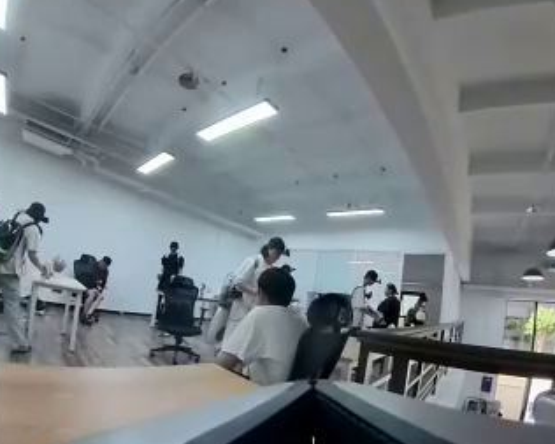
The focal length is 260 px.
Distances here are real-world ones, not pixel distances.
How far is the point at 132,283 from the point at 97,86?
3.76 m

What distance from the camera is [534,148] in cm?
295.9

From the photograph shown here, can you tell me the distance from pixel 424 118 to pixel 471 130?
2.83 metres

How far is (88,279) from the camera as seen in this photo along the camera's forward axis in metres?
4.36

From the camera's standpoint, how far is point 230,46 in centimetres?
279.3

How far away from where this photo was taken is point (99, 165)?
463.3 cm

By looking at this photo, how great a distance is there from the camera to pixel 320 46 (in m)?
2.61

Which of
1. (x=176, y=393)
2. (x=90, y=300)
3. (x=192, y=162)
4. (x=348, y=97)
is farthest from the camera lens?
(x=192, y=162)

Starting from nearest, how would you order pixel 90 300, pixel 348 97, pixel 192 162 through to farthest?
1. pixel 348 97
2. pixel 90 300
3. pixel 192 162

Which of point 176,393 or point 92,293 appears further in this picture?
point 92,293

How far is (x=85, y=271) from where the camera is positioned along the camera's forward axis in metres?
4.37

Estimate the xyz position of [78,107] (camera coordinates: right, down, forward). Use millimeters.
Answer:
(-3335, -1958, 3863)

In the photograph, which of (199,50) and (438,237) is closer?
(199,50)

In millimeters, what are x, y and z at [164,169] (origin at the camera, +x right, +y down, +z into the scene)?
(-2412, -1145, 5556)

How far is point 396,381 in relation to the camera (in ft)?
2.50

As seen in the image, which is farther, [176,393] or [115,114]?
[115,114]

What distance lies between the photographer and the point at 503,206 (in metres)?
4.38

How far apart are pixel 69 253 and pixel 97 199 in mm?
1164

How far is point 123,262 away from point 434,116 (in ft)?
18.80

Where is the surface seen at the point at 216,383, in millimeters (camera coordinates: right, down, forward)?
(-236, 586, 868)

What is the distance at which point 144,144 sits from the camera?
521.6 centimetres

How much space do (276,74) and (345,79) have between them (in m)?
0.83

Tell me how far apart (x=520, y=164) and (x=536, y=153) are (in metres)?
0.31
